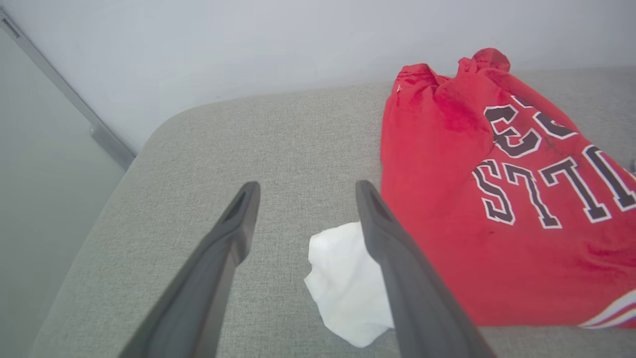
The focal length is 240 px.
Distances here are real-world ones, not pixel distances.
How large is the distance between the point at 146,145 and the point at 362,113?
1.143ft

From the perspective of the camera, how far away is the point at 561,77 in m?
0.344

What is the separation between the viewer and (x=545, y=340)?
0.160 meters

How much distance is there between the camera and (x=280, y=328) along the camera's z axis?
0.188 metres

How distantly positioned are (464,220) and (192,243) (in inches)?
10.15

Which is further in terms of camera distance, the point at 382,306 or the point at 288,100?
the point at 288,100

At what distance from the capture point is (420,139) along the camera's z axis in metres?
0.272

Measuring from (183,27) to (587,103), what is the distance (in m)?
0.686

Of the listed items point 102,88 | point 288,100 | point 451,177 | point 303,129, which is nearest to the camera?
point 451,177

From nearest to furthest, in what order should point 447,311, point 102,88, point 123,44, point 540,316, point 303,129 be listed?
point 447,311
point 540,316
point 303,129
point 123,44
point 102,88

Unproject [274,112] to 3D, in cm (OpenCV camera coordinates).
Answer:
(-6.6, -9.1, 38.2)

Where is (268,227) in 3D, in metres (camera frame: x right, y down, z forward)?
(-0.048, 0.057, 0.242)

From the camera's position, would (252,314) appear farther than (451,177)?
No

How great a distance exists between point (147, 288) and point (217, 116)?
273mm

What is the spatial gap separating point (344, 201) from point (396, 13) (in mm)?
431

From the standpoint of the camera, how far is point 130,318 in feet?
0.683

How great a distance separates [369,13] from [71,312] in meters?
0.621

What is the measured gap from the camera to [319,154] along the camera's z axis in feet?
0.968

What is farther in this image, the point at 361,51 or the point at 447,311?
the point at 361,51

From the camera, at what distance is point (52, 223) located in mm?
520

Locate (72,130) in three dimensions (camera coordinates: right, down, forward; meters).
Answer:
(-0.614, -0.100, 0.586)

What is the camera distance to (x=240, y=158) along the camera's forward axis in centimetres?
31.2

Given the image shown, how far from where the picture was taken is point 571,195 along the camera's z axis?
0.195 metres
